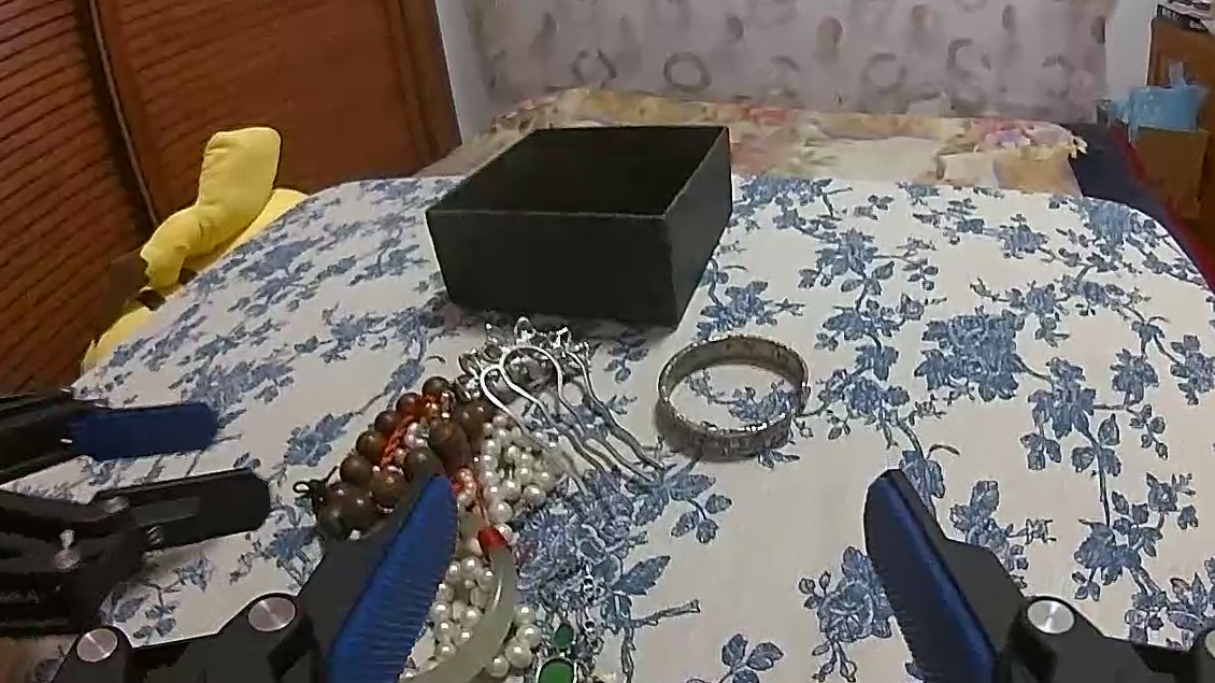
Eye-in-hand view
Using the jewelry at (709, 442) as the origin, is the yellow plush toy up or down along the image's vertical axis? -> up
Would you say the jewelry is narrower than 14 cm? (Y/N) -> Y
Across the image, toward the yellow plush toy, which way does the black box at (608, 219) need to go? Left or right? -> left
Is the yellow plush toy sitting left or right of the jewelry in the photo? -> left
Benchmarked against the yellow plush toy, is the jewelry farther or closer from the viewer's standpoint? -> closer
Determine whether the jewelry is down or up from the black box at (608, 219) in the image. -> down
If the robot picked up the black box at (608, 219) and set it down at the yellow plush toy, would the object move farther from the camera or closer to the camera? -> farther
